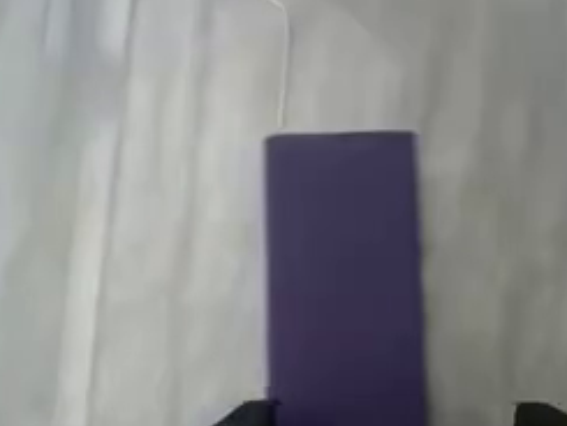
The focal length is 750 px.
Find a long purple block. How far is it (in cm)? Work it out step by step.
Location: (348, 371)
Endpoints: (269, 378), (424, 373)
Size in the image = sqrt((424 - 269)**2 + (378 - 373)**2) = 155 px
Actual size ~ 2.7 cm
Depth = focal length * actual size / size in the image = 750 * 2.7 / 155 = 13.1 cm
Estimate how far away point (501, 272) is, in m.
0.13
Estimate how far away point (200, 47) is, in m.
0.14
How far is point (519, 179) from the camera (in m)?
0.14
